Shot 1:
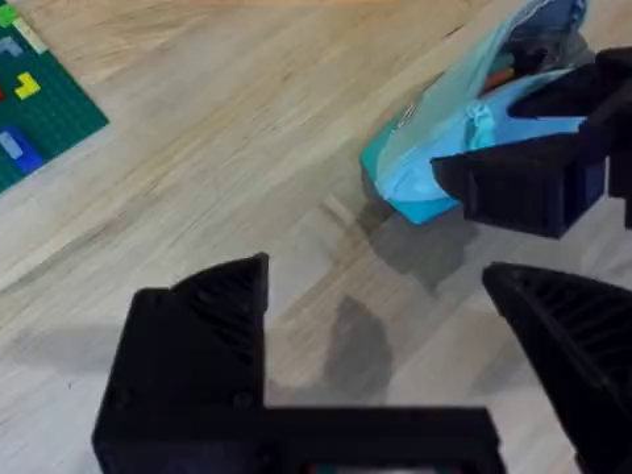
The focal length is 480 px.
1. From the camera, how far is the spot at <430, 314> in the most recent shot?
The camera is 0.388 m from the spot at <430, 314> in the most recent shot.
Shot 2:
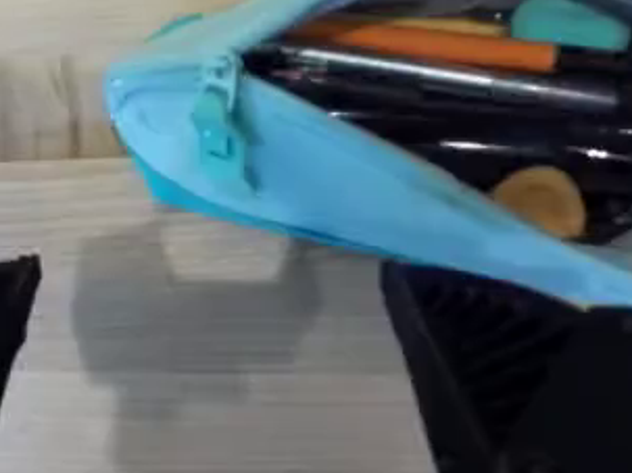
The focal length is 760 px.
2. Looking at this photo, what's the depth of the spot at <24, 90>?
0.316 m from the camera.
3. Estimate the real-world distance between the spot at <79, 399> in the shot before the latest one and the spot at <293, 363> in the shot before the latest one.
Just about 0.147 m.
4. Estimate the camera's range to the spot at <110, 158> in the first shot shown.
The spot at <110, 158> in the first shot shown sits about 0.350 m away.
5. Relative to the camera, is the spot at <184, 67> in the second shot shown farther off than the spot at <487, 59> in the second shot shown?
no
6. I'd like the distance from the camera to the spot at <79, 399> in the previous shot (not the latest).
Its depth is about 0.301 m.
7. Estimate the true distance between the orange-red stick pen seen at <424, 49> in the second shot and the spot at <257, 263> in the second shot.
Estimated: 0.107 m.
